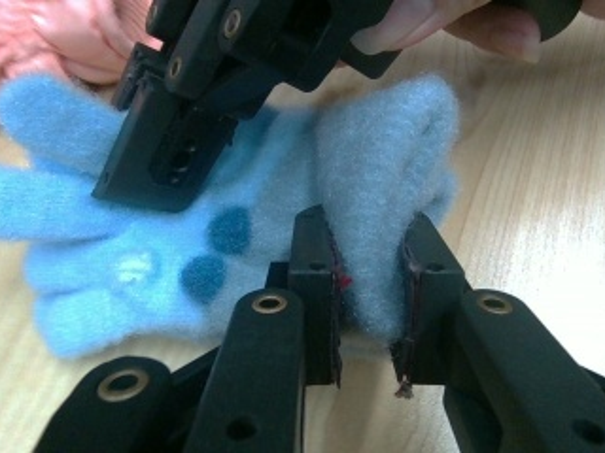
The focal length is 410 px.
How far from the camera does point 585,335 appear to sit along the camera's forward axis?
110mm

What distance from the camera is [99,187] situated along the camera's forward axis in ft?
0.361

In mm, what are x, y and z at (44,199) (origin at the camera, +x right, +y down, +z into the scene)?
(-69, -7, 112)

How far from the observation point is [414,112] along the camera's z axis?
0.084 m

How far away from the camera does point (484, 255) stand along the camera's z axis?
12.7cm

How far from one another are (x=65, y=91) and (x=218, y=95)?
0.039 metres

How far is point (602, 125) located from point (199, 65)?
14.3 cm

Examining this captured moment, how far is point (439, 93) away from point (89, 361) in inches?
4.94

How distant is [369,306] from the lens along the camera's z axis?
80mm

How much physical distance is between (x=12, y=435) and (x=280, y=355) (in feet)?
0.366

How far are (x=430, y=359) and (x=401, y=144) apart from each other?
1.71 inches

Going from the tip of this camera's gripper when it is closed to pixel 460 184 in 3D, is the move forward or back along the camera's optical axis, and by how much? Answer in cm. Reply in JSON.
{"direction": "forward", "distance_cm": 2.8}

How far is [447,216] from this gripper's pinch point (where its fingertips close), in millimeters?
42

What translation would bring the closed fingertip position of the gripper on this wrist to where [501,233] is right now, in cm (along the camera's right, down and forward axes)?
(5.0, -0.5, 1.6)

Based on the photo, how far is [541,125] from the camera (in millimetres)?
148

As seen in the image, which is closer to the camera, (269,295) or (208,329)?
(269,295)

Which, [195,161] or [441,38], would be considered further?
[441,38]

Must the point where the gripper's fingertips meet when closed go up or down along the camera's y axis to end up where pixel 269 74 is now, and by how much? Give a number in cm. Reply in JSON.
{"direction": "up", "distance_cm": 3.8}

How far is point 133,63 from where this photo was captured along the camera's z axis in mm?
106

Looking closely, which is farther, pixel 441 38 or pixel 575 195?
pixel 441 38

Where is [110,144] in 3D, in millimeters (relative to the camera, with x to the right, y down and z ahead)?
(-50, -21, 108)

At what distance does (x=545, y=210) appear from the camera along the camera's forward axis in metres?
0.131

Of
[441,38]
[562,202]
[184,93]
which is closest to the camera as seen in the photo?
[184,93]

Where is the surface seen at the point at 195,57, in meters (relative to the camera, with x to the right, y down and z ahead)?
(-0.021, -0.034, 0.084)

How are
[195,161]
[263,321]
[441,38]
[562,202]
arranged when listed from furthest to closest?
[441,38], [562,202], [195,161], [263,321]

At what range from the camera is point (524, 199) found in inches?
5.28
